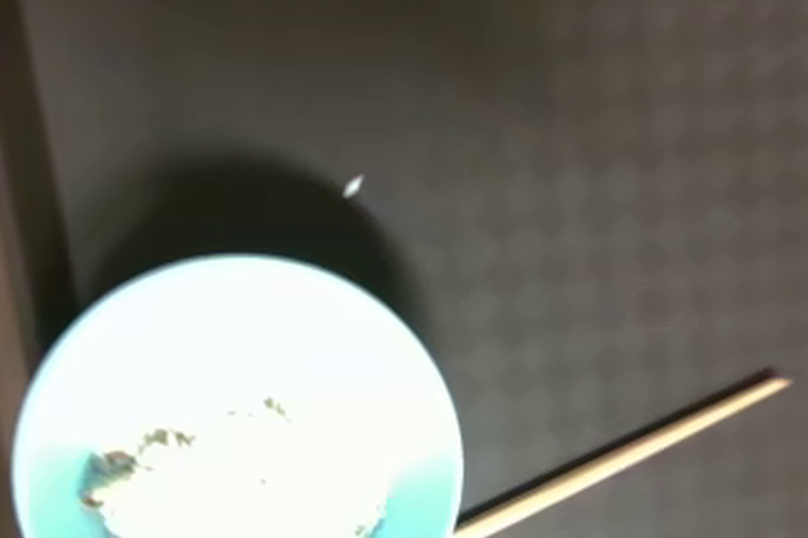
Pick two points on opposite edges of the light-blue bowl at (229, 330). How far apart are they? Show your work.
Actual size: about 12.0 cm
Edges: (13, 468), (462, 468)
Size in pixels = 462 - 13 = 449 px
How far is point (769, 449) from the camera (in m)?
0.295
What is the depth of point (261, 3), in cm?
24.3
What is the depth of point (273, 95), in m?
0.248
